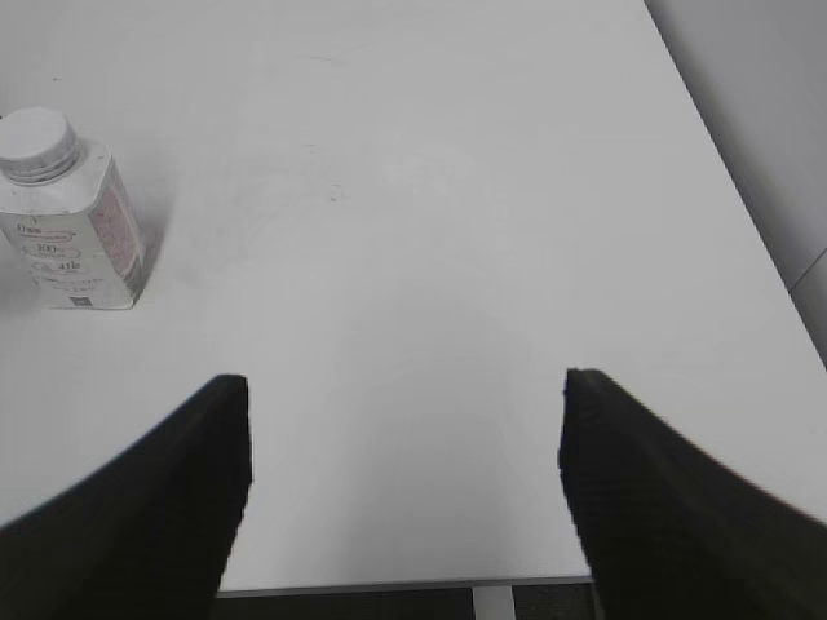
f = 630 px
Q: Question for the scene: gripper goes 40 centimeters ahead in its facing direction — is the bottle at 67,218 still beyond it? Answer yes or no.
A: no
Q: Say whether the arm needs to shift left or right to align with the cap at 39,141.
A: left
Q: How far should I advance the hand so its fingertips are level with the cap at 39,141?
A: 22.7 centimeters from the fingertips.
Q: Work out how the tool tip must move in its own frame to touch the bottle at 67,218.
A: Move 17.6 centimeters to the left, 3.3 centimeters down and 22.6 centimeters forward.
